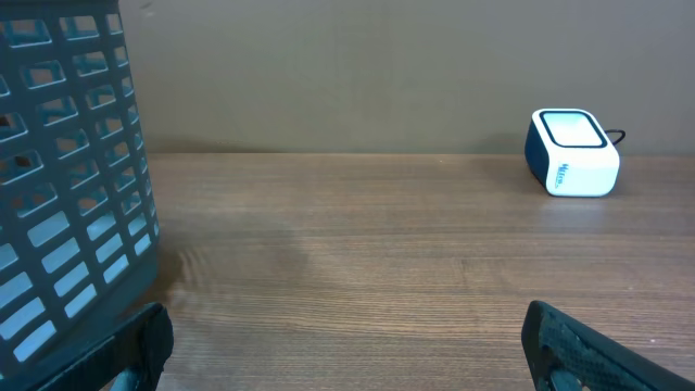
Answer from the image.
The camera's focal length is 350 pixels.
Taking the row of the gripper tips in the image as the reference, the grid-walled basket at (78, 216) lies above it.
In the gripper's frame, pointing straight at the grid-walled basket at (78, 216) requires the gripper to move down.
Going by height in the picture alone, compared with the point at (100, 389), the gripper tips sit higher.
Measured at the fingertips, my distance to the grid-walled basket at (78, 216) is 24.6 cm.
